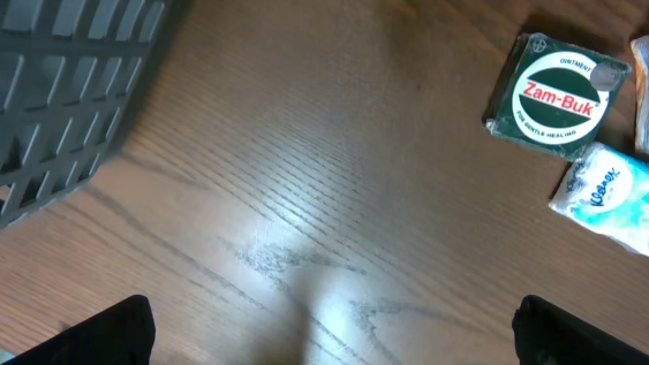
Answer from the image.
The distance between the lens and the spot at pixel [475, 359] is 0.31 m.
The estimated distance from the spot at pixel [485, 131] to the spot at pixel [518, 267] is 0.11 m.
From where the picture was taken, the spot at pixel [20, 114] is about 0.16 m away.
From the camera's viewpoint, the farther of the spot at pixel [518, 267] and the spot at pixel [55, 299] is the spot at pixel [55, 299].
